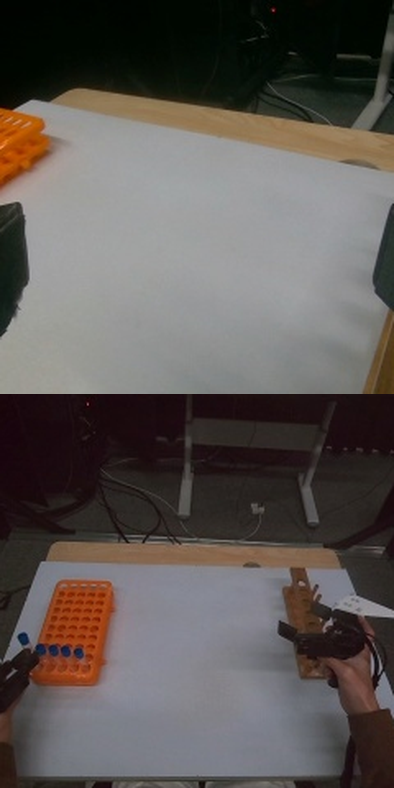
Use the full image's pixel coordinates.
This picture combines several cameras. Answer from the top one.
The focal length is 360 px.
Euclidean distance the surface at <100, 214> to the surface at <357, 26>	193.9 cm.
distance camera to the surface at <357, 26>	184.7 cm.
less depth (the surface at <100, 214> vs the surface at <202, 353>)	The surface at <202, 353>.
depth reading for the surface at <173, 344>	24.4 cm.
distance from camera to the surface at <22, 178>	43.2 cm.
